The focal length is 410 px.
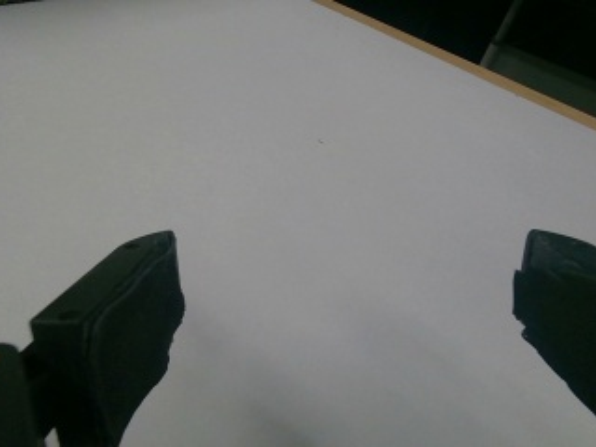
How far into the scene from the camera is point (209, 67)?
0.29m

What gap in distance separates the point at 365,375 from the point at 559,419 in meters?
0.08

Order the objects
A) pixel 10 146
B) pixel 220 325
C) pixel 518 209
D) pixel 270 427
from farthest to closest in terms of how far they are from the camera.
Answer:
1. pixel 518 209
2. pixel 10 146
3. pixel 220 325
4. pixel 270 427

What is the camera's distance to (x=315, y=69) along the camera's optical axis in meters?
0.32

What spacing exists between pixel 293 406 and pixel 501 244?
14.9 cm

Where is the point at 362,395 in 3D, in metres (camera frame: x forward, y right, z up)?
(0.143, 0.023, -0.061)

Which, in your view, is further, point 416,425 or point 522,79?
point 522,79

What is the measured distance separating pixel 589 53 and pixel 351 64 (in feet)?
4.99

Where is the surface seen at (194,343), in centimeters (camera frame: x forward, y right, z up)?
(14.4, -3.6, -4.2)

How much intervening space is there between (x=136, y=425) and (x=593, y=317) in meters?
0.12

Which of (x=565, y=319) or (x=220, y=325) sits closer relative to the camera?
(x=565, y=319)

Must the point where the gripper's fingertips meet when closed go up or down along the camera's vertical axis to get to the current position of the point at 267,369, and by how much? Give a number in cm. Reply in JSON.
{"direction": "down", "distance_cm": 4.3}

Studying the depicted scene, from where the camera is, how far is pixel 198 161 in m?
0.21

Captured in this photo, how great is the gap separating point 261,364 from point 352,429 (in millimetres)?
38

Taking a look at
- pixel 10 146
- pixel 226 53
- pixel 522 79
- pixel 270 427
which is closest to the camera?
pixel 270 427

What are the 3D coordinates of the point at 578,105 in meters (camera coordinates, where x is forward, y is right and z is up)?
(1.461, 1.045, 0.441)

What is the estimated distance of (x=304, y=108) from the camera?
0.904 feet

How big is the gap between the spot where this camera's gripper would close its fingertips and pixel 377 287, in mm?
73

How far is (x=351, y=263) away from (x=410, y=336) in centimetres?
4.1

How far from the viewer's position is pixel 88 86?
0.24m

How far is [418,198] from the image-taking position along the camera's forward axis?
231 millimetres

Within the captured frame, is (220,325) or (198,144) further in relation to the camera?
(198,144)

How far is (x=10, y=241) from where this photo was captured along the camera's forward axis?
15.8 cm

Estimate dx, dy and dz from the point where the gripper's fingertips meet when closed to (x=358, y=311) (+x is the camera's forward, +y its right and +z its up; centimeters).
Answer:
(5.5, 1.2, -2.8)

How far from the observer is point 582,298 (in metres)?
0.07

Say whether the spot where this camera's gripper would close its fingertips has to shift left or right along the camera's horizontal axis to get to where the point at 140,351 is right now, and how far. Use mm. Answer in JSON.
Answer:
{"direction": "left", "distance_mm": 42}

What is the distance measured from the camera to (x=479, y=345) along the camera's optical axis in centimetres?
16.7
